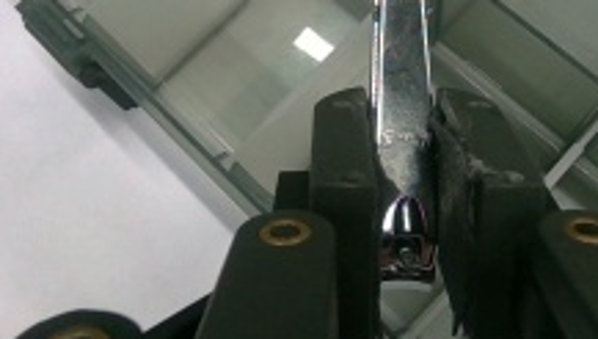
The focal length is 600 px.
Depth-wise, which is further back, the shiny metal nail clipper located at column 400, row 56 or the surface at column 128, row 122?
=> The surface at column 128, row 122 is the more distant one.
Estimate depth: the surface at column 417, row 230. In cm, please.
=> The depth is 10.1 centimeters.
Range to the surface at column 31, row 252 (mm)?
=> 170 millimeters.
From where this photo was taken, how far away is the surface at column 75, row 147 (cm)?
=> The depth is 17.5 centimeters.
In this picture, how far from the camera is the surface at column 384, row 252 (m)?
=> 0.101 meters from the camera.
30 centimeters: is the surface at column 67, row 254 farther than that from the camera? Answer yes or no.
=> No.
